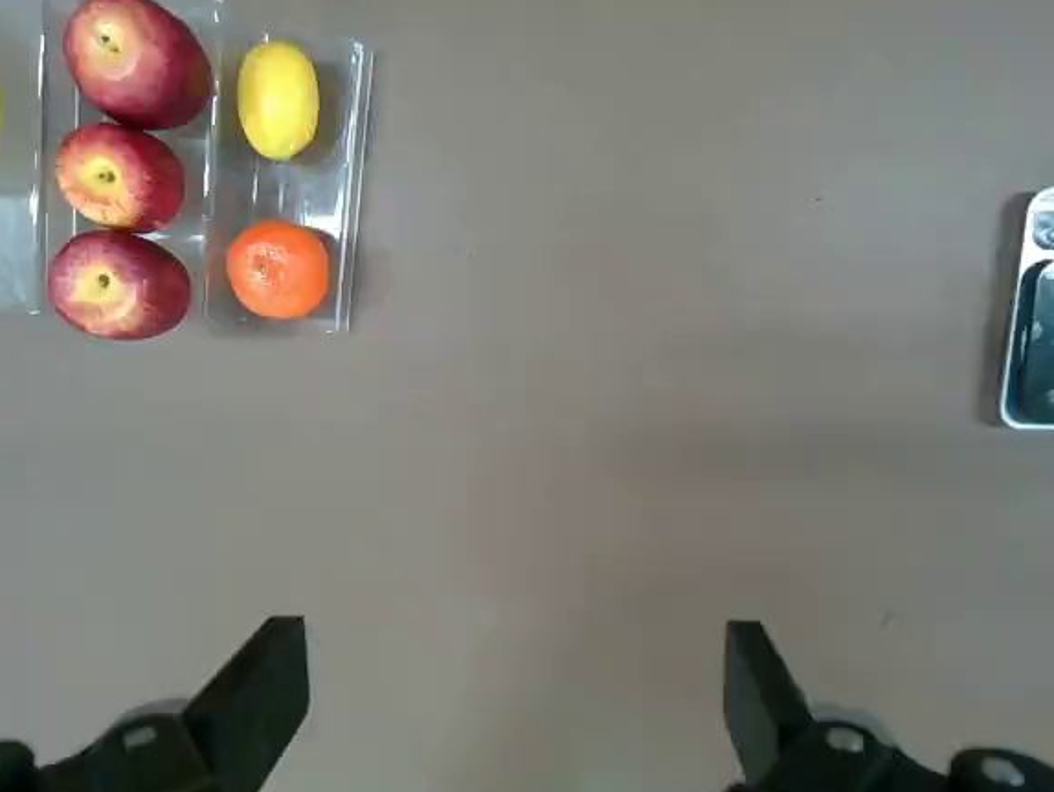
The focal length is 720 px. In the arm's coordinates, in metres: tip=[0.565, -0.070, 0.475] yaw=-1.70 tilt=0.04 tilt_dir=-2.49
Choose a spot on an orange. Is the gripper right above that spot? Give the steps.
Orange: pixel (280, 261)
Where the gripper would land: (542, 374)
Gap right in the image ≈ -0.192 m
Gap up in the image ≈ 0.095 m
Image right, in the arm's axes = (cos(yaw), sin(yaw)) = (cos(-1.70), sin(-1.70)) = (-0.129, -0.992)
Image up, in the arm's axes = (-sin(yaw), cos(yaw)) = (0.992, -0.129)
Move = gap right · image right + gap up · image up = -0.192 · (-0.129, -0.992) + 0.095 · (0.992, -0.129) = (0.119, 0.178) m
Goal = tip + move = (0.565, -0.070) + (0.119, 0.178) = (0.684, 0.108) m
Length of the move = √(0.119² + 0.178²) = 0.214 m
Lined up (within 0.02 m)? 0.214 ≥ 0.02, so no
